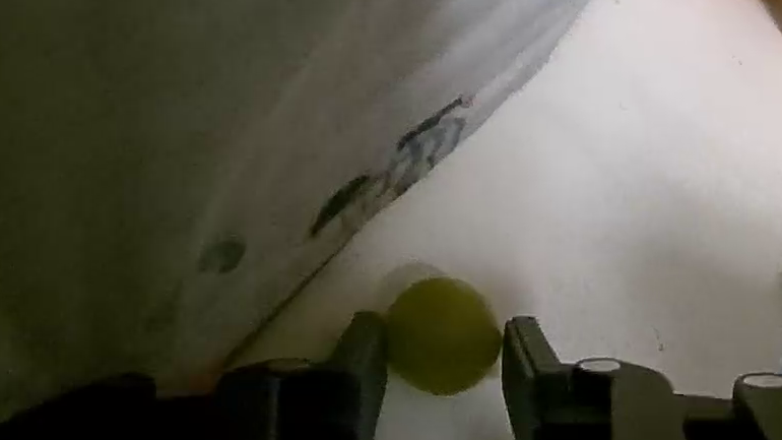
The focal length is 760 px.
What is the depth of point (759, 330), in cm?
20.9
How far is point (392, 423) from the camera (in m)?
0.16
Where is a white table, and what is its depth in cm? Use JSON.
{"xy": [596, 160], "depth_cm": 23.8}
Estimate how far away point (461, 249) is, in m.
0.20
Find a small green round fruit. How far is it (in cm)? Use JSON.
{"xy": [444, 334], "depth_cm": 16.0}
